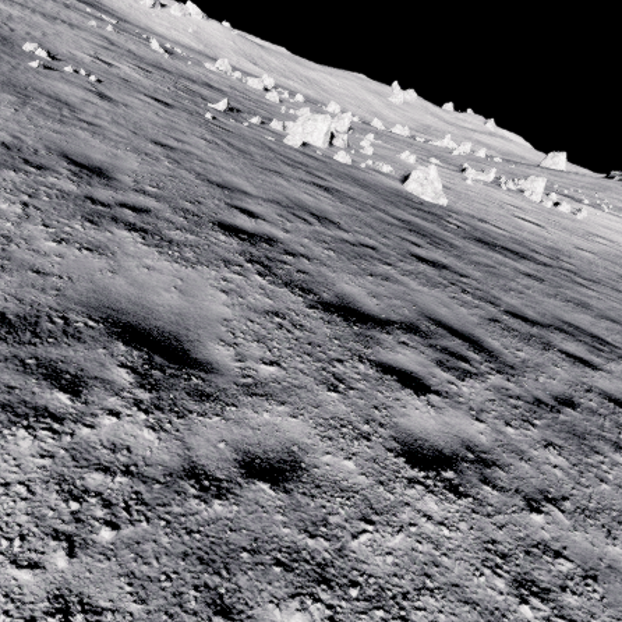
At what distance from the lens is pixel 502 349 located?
611cm

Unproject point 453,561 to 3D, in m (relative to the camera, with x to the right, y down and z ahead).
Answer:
(0.86, 1.48, 2.79)

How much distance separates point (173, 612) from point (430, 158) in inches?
1218

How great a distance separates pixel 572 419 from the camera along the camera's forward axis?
5030mm

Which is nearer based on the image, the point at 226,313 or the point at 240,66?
the point at 226,313

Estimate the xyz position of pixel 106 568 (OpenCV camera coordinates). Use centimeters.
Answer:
(-88, 110, 210)

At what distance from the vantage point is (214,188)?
25.3 feet

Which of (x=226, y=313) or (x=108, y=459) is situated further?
(x=226, y=313)

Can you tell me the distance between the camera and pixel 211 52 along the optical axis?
67730mm

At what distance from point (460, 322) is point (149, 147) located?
21.8ft

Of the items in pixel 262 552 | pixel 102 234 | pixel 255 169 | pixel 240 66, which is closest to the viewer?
pixel 262 552

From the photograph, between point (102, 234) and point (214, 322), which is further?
point (102, 234)

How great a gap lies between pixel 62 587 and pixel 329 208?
335 inches

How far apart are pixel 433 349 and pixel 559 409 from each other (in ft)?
5.18

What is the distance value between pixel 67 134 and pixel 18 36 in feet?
35.9

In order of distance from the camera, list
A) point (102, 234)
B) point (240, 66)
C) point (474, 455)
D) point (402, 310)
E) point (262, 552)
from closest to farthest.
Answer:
1. point (262, 552)
2. point (474, 455)
3. point (102, 234)
4. point (402, 310)
5. point (240, 66)

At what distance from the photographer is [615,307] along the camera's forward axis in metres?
11.6

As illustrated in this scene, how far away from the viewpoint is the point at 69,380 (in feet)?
9.57

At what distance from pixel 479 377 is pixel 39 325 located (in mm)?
4287

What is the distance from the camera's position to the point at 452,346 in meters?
5.56

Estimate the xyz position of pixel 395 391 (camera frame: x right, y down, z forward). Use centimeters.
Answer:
(79, 72, 419)

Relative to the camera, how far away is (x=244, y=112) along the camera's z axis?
65.1 feet

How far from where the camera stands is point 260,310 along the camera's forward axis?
15.0 feet
